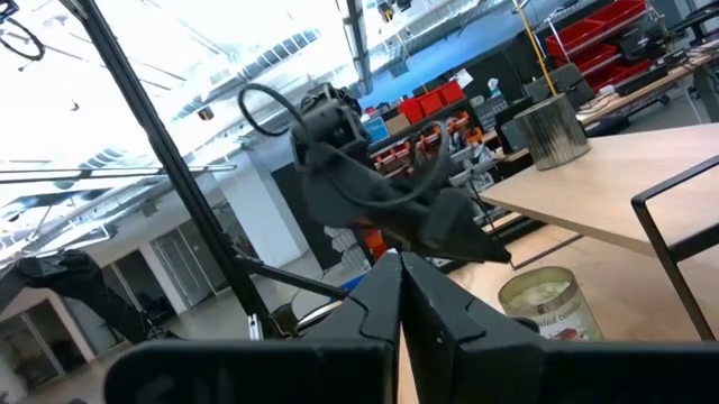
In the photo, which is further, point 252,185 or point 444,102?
point 252,185

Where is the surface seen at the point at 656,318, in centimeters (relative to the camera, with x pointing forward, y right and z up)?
(36.5, 29.9, -11.6)

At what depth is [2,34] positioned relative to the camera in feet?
7.68

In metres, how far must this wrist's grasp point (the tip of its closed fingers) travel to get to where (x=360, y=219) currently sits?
0.24

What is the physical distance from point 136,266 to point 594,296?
4989mm

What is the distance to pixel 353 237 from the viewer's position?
303.9 cm

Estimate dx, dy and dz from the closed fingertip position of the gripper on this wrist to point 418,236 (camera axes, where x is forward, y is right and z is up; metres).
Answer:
(0.283, 0.050, -0.016)

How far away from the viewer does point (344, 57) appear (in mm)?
4405

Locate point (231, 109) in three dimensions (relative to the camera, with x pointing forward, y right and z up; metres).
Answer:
(4.354, -1.569, 1.145)

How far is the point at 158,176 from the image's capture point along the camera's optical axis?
4379mm

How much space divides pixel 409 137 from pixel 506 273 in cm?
184.5

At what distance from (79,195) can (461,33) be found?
493.0 cm

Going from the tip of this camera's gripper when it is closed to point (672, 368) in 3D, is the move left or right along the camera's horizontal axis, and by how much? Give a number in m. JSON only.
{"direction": "right", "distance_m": 0.019}

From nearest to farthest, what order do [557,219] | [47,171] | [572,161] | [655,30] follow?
[557,219]
[572,161]
[655,30]
[47,171]

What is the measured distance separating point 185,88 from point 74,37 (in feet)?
3.60

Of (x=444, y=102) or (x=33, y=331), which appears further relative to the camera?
(x=33, y=331)

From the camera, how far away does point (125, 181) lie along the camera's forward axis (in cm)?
432.8

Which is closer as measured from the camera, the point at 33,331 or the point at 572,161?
the point at 572,161

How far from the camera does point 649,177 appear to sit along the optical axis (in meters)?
0.32

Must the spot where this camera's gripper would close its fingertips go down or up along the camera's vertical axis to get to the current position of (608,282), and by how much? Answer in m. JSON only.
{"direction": "down", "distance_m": 0.081}

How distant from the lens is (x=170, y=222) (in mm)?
4391

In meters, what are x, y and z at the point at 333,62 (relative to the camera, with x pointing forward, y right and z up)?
(4.376, -0.353, 1.719)

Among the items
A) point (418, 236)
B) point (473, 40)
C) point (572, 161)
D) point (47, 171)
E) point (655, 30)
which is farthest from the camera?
point (473, 40)

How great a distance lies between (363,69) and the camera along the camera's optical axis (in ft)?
14.29

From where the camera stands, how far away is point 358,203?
0.34 meters

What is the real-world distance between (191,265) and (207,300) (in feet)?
1.66

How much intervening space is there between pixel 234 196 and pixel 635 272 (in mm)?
4674
